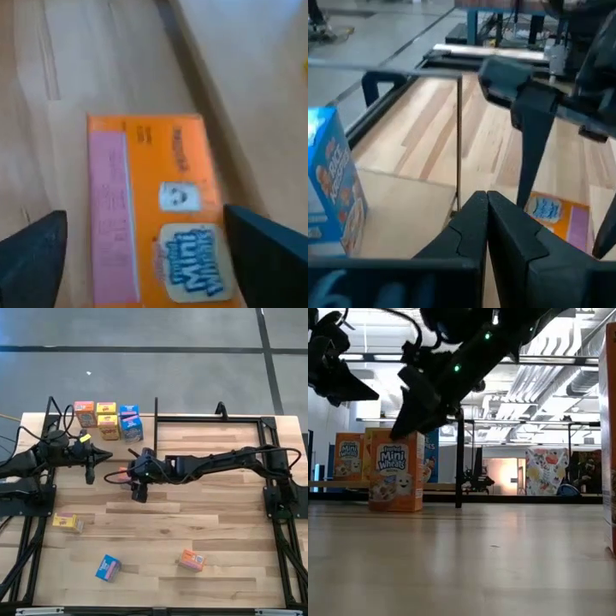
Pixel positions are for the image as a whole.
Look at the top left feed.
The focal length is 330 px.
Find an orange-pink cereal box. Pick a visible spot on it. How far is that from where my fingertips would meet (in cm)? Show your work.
Where the fingertips would meet: at (146, 217), depth ≈ 10.9 cm
Orange-pink cereal box: at (160, 222), depth ≈ 9.9 cm
Forward = object depth - fingertip depth = 9.9 - 10.9 = -1.0 cm
Right of the fingertips ≈ 0.3 cm
Down from the fingertips ≈ 0.0 cm
Straight-line distance = sqrt(forward^2 + right^2 + down^2) = sqrt((-1.0)^2 + 0.3^2 + 0.0^2) = 1.0 cm
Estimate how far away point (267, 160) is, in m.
0.21
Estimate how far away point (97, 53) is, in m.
0.30
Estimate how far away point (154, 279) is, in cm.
9.1
